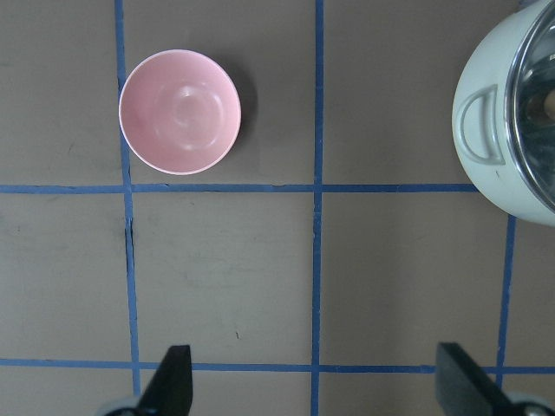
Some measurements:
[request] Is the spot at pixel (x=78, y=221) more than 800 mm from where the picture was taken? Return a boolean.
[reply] False
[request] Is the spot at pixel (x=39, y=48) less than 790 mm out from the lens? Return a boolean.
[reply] True
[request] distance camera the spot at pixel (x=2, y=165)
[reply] ~509 mm
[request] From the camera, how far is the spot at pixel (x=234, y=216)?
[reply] ~506 mm
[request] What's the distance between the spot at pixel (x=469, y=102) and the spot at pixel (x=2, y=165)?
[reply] ~549 mm
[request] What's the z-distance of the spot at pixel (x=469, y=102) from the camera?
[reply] ~368 mm
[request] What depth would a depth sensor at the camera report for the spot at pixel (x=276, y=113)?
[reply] ~488 mm
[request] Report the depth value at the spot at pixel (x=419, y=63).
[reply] ~474 mm
